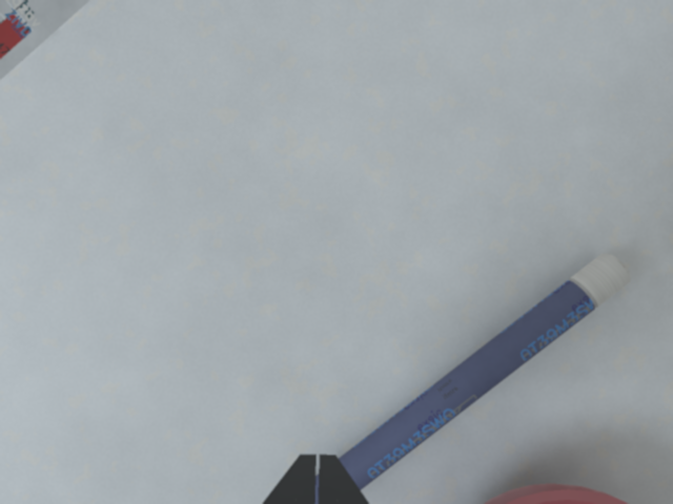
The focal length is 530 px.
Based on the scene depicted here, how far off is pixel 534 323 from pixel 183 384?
0.111 metres

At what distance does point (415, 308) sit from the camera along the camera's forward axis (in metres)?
0.168

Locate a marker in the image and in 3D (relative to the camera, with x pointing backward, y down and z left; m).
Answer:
[484, 370], at (-0.159, 0.036, -0.044)

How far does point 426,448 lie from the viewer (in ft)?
0.565

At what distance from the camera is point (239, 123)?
16.2 cm

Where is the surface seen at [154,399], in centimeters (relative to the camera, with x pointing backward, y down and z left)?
(-16.9, 4.7, 5.8)

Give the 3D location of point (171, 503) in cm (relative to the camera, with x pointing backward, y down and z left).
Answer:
(-17.2, 8.2, 5.3)

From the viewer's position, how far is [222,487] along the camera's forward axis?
0.172 meters

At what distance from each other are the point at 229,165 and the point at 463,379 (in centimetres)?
9.7

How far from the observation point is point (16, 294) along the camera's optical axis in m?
0.165

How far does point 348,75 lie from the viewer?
0.530 feet

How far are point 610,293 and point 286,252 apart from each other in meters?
0.099

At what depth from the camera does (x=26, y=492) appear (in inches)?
6.70

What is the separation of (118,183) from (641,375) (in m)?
0.178

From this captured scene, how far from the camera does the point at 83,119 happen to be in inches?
6.33
